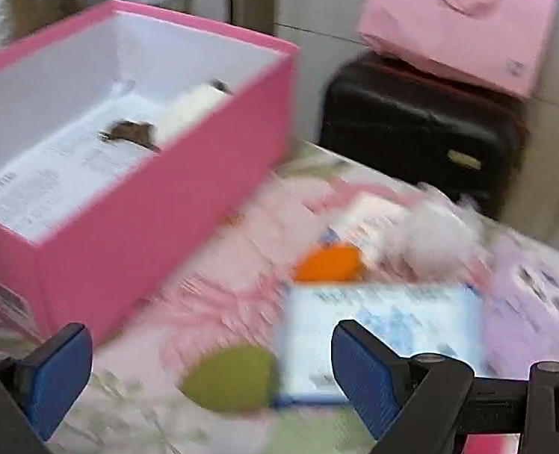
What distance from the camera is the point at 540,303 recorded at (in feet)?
1.143

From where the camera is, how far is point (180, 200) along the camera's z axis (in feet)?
1.177

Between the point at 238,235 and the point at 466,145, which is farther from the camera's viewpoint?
the point at 466,145

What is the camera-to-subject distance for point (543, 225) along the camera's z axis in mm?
1122

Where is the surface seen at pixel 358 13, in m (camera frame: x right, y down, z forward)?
(0.164, -0.421, 1.050)

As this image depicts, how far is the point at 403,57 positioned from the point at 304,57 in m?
0.298

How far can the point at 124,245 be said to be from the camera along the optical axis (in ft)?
1.053

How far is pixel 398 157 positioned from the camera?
936 millimetres

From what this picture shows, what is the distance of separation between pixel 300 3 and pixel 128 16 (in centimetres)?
67.8

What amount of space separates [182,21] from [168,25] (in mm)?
17

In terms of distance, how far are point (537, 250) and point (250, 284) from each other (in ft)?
0.816

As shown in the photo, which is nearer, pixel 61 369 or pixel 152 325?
pixel 61 369

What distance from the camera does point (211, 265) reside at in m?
0.403

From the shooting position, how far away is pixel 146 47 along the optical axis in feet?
1.682

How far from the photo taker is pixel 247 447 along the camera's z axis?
0.982ft

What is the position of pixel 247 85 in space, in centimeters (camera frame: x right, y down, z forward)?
(-2.1, -9.9, 38.4)

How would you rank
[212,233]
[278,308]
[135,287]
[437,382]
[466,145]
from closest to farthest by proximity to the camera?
[437,382] → [135,287] → [278,308] → [212,233] → [466,145]

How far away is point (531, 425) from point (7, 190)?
0.455m

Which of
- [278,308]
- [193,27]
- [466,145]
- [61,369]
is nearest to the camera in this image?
[61,369]

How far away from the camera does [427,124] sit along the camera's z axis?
0.880 meters

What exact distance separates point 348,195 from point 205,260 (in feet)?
0.468

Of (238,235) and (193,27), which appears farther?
(193,27)

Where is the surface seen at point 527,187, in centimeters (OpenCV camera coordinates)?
(52.3, -7.9, 109.1)
